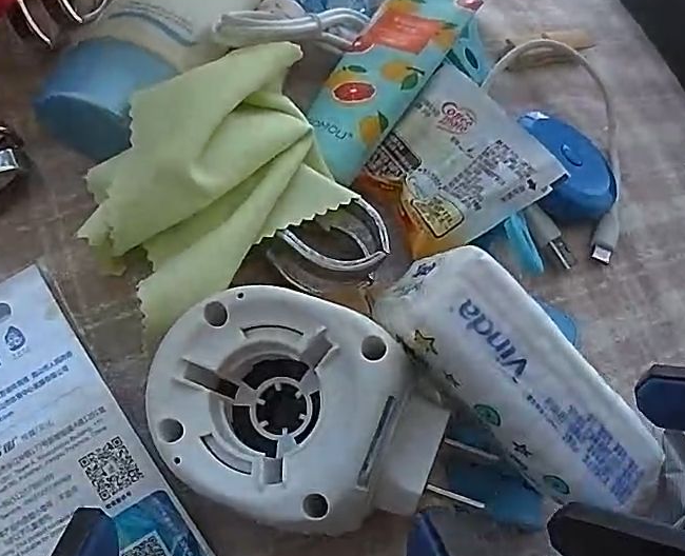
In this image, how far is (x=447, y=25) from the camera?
223mm

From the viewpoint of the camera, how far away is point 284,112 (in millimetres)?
194

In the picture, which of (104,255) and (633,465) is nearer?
(633,465)

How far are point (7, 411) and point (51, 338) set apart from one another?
0.079 feet

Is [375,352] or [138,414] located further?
[138,414]

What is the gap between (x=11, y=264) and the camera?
0.180 metres

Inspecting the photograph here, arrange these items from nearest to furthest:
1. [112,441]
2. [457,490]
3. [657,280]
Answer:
1. [112,441]
2. [457,490]
3. [657,280]

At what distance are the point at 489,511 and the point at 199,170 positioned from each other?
5.03 inches

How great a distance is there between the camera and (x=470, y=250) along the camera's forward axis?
142 millimetres

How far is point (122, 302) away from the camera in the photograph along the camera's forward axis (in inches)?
7.27

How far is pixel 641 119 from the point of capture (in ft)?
0.974

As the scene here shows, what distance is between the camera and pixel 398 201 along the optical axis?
0.221 m

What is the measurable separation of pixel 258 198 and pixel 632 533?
0.127 meters

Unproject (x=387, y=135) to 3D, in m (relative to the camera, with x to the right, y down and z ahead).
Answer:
(0.016, -0.049, 0.221)

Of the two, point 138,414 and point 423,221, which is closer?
point 138,414

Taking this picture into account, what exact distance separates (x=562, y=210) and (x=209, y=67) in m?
0.136

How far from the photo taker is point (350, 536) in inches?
6.78

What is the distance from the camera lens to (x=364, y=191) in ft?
0.732

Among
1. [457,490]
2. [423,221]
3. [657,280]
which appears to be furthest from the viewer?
[657,280]

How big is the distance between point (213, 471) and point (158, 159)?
8.5cm

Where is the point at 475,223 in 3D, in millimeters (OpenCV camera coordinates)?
(43, -18, 206)

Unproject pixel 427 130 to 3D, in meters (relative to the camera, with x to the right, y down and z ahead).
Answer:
(0.030, -0.052, 0.221)

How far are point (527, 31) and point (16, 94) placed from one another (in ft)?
0.774
